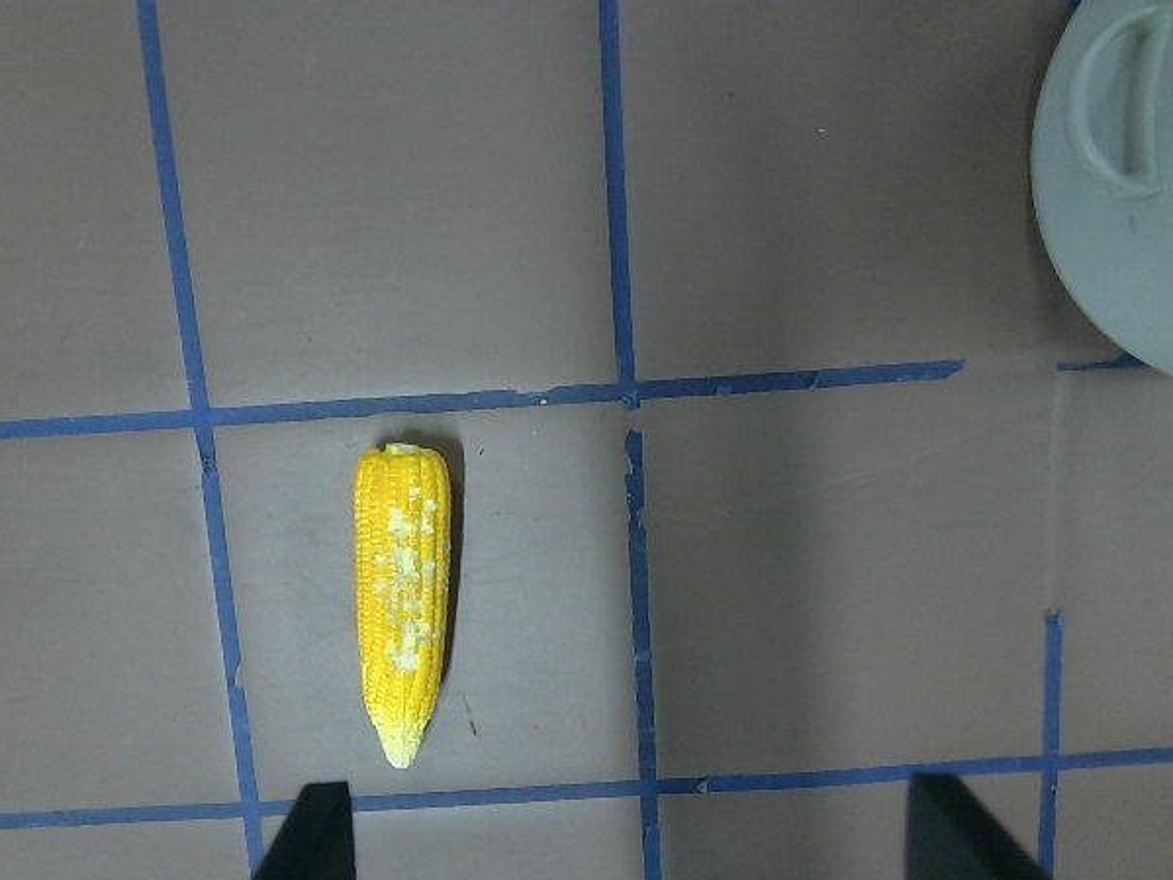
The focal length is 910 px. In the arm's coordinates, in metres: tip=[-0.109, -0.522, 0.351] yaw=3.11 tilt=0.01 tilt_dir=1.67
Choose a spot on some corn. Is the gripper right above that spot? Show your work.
Corn: at (400, 481)
Spot straight below the gripper: (577, 496)
Error right in the picture ≈ -0.093 m
Error up in the picture ≈ 0.017 m
Picture right, in the arm's axes = (cos(yaw), sin(yaw)) = (cos(3.11), sin(3.11)) = (-1.000, 0.032)
Picture up, in the arm's axes = (-sin(yaw), cos(yaw)) = (-0.032, -1.000)
Move = error right · picture right + error up · picture up = -0.093 · (-1.000, 0.032) + 0.017 · (-0.032, -1.000) = (0.092, -0.020) m
New position = tip + move = (-0.109, -0.522) + (0.092, -0.020) = (-0.017, -0.542) m
Distance to move = √(0.092² + (-0.020)²) = 0.094 m
Lined up (within 0.02 m)? 0.094 ≥ 0.02, so no
